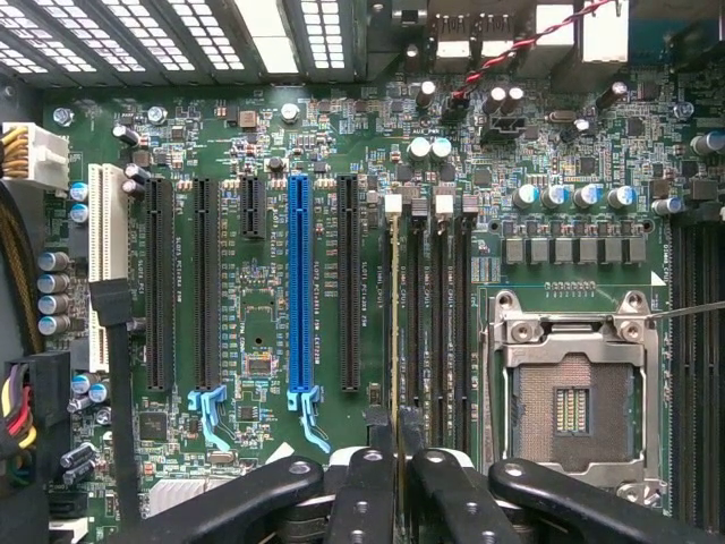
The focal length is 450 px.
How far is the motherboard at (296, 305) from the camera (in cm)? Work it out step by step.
True size ≈ 26.8 cm
Endpoints: (55, 317), (670, 288)
Apparent size = √((670 − 55)² + (317 − 288)²) = 616 px
Depth = focal length × true size / apparent size = 450 × 26.8 / 616 = 19.6 cm
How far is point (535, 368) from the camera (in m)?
0.190
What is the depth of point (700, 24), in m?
0.180
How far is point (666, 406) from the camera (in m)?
0.192
